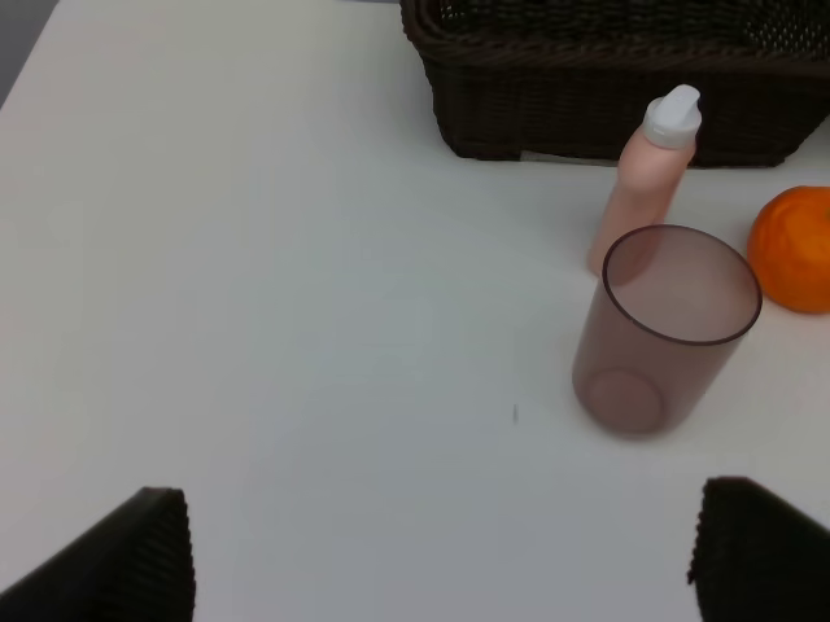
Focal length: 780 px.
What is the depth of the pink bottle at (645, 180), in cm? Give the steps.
Actual size ~ 3.3 cm
Endpoints: (617, 168), (674, 194)
Size in the image = sqrt((674 - 617)**2 + (194 - 168)**2) = 63 px
Depth = focal length * actual size / size in the image = 780 * 3.3 / 63 = 40.9 cm
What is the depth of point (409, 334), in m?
0.443
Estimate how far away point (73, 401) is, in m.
0.407
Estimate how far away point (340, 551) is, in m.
0.369
